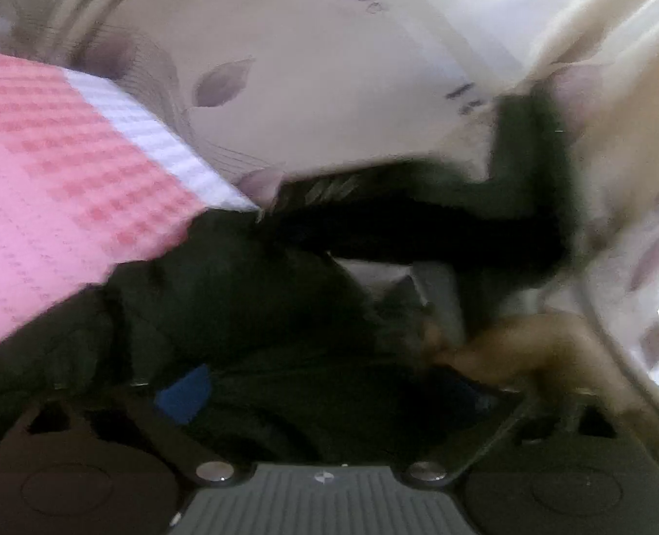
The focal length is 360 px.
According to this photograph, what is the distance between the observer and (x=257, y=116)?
1.360ft

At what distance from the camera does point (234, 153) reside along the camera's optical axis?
0.430 metres

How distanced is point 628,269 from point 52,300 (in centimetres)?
57.9

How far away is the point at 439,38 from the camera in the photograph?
14.36 inches

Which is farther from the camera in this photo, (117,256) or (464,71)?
(464,71)

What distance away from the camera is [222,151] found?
43.0cm

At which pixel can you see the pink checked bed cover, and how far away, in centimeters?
(36,175), 16.2 centimeters

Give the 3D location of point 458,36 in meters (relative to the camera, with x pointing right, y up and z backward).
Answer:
(0.162, 0.289, -0.361)

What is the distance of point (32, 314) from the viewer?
111 mm

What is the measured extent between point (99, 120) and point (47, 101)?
65mm

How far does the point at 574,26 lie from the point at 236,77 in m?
0.445

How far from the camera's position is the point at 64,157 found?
198 mm

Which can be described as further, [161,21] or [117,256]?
[161,21]

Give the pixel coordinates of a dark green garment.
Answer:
(255,306)

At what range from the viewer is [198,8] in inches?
13.59

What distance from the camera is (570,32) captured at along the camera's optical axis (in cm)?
30.1

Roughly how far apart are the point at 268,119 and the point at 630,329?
0.629m

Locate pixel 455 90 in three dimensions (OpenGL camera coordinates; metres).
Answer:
(0.154, 0.217, -0.383)
